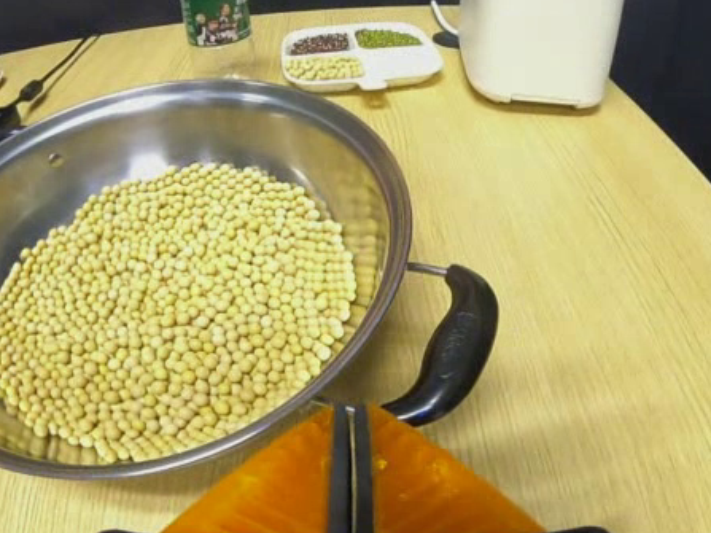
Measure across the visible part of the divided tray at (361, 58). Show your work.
True size ≈ 15.1 cm
Edges: (282, 56), (441, 56)
Apparent size = 441 - 282 = 159 px
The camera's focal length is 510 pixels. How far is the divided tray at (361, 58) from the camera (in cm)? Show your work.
Distance from the camera = focal length · true size / apparent size = 510 · 15.1 / 159 = 48.4 cm
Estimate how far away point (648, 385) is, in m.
0.20
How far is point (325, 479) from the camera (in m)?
0.10
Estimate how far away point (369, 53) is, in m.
0.47
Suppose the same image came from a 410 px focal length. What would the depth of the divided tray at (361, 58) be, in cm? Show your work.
Distance from the camera = focal length · true size / apparent size = 410 · 15.1 / 159 = 38.9 cm
